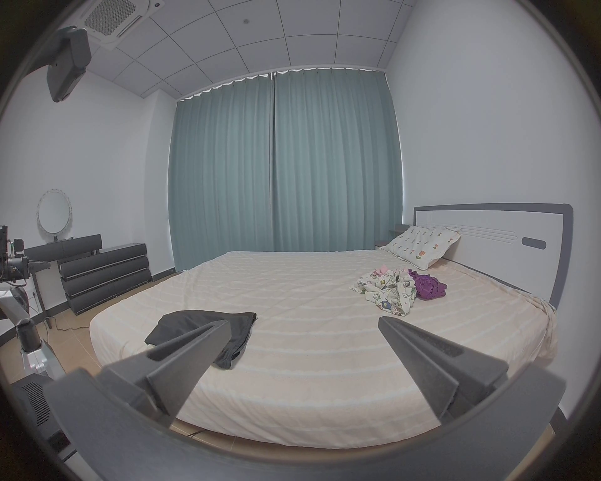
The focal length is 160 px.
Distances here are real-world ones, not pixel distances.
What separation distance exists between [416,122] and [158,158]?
132.18 inches

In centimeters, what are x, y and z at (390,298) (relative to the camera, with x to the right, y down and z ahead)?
(35.6, 22.7, 56.8)

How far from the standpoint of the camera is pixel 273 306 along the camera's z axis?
2.064ft

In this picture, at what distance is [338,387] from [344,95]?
8.681 feet

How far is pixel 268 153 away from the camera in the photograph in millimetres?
1854

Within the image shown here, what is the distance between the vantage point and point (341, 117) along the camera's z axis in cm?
170.2

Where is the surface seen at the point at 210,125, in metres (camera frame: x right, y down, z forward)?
(-1.293, -1.657, 1.844)

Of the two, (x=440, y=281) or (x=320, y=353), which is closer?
(x=320, y=353)

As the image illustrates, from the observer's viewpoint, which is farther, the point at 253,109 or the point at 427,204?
the point at 253,109

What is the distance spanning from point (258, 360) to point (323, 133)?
7.162 ft

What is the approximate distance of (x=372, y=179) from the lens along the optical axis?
5.911 ft

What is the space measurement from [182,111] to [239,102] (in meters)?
1.08

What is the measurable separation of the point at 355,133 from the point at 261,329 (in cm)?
218.8

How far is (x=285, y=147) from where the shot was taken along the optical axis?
1.83 meters

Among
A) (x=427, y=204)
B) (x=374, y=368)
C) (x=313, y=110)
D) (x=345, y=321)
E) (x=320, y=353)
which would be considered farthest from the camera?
(x=313, y=110)

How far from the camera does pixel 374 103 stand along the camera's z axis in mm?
1614

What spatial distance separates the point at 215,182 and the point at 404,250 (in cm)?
232.1

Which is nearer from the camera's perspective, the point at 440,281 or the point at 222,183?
the point at 440,281

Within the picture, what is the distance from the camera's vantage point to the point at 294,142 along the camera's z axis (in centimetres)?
181.0

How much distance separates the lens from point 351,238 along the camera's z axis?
1938 mm

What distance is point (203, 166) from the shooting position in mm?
1953

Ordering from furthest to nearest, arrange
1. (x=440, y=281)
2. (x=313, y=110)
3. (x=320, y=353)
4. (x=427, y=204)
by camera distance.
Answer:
1. (x=313, y=110)
2. (x=427, y=204)
3. (x=440, y=281)
4. (x=320, y=353)

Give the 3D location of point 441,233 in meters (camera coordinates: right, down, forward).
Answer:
(1.074, -0.058, 0.990)
